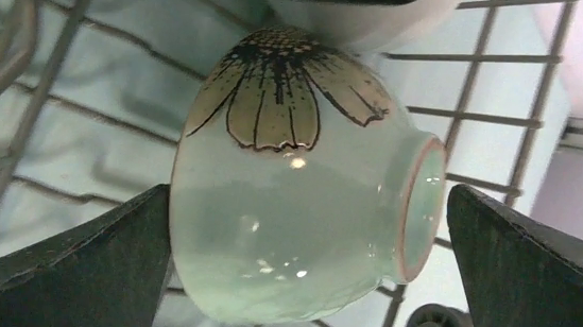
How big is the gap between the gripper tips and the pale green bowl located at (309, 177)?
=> 3.2 centimetres.
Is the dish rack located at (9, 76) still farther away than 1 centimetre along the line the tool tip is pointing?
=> Yes.
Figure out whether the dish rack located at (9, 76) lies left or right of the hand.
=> Left.
